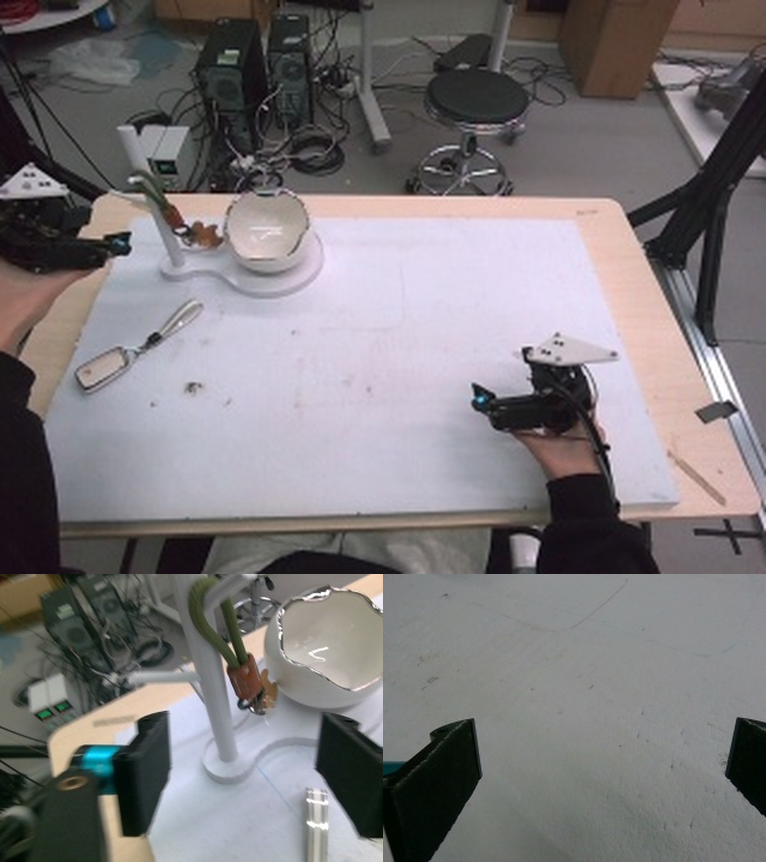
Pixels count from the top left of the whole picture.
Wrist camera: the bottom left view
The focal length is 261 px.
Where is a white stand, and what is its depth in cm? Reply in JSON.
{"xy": [220, 702], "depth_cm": 20.6}
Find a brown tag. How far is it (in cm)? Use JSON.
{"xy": [247, 681], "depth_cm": 17.9}
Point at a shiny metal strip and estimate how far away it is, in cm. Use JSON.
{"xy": [317, 813], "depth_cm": 22.9}
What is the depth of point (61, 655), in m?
1.686
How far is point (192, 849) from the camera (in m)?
0.243
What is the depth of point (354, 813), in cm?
8.1
